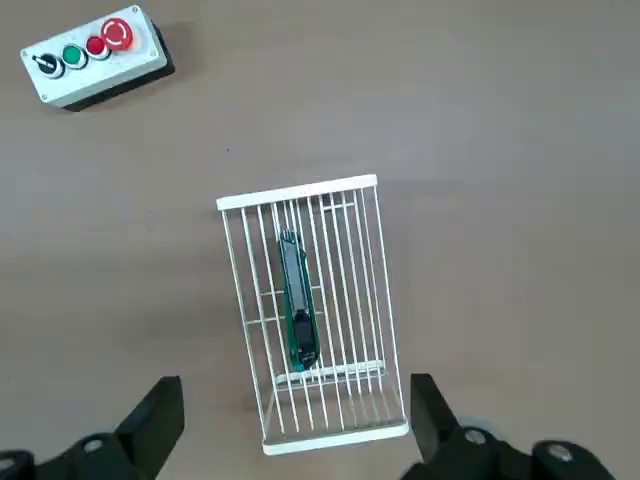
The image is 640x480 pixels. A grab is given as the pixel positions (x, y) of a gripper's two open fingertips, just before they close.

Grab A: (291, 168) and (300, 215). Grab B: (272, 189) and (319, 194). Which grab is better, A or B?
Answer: A

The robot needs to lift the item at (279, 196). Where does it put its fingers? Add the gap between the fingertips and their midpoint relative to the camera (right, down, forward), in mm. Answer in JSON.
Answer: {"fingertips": [[295, 177], [300, 206]], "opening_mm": 34, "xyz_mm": [-27, -57, 448]}

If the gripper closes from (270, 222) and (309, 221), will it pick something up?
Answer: No

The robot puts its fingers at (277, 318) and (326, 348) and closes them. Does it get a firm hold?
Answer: Yes

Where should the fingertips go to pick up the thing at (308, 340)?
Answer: [[277, 287], [317, 282]]

